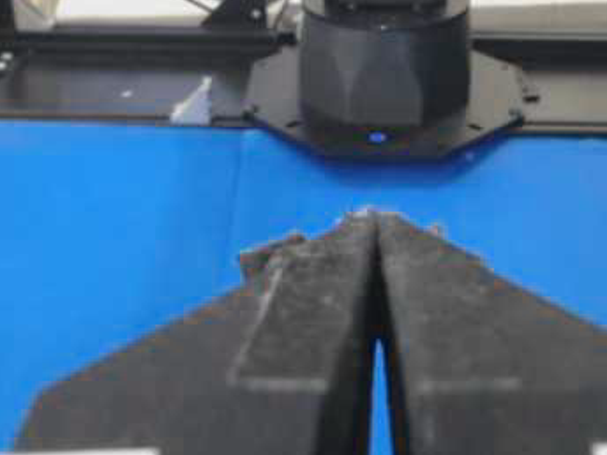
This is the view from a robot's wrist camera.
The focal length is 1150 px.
Operator: Tell me the distance from the camera to point column 43, row 32. Use meters. Just the number.
Robot: 0.928
Operator: Between point column 186, row 78 and point column 62, row 304, what's closest to the camera?
Robot: point column 62, row 304
Operator: I'd like the distance from the camera to point column 330, row 140. Use meters. Just the number.
Robot: 0.757
